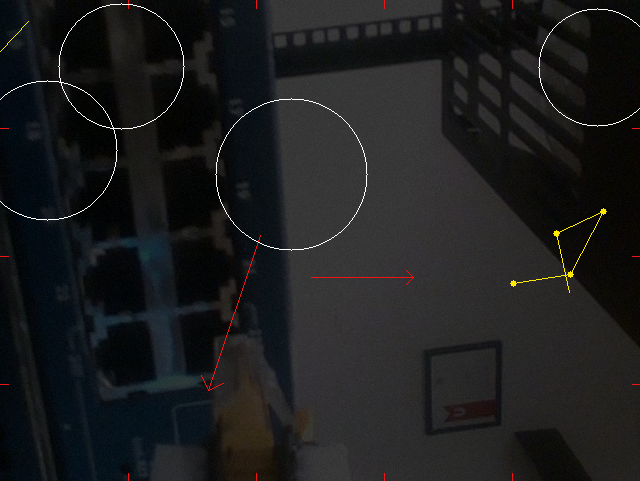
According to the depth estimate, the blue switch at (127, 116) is 0.15 m from the camera.
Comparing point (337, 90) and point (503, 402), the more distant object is point (503, 402).
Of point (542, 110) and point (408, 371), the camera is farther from point (408, 371).
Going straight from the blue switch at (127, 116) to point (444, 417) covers 4.84 m.
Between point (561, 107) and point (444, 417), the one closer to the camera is point (561, 107).
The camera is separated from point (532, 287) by 4.50 m.
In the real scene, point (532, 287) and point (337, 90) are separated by 1.32 m, point to point.
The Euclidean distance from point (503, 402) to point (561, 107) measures 4.59 m.
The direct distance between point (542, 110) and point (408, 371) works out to 4.25 m.
